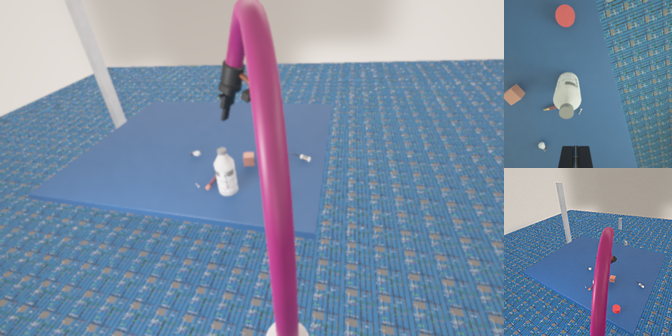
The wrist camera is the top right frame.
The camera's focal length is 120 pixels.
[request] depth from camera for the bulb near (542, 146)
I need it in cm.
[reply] Roughly 46.3 cm from the viewpoint.
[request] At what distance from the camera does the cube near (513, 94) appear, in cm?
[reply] 34.3 cm from the camera.
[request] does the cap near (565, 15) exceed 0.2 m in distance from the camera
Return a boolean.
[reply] true
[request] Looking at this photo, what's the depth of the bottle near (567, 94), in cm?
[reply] 26.3 cm.
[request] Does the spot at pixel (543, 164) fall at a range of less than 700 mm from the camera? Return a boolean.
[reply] true
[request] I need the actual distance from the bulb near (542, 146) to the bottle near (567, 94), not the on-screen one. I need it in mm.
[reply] Straight line: 328 mm.
